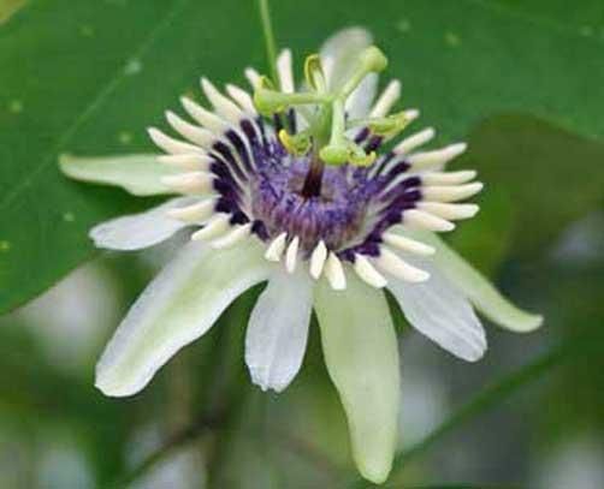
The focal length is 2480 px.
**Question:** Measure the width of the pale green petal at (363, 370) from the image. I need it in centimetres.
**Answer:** About 0.6 centimetres across.

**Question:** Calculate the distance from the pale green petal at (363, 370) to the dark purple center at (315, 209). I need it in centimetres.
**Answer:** approx 1.7 centimetres

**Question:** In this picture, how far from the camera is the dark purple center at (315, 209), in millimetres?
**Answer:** I'd estimate 231 millimetres.

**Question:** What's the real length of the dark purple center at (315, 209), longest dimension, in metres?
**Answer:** Maybe 0.019 metres.

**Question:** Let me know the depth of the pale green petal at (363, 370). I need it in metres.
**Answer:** Estimated at 0.223 metres.

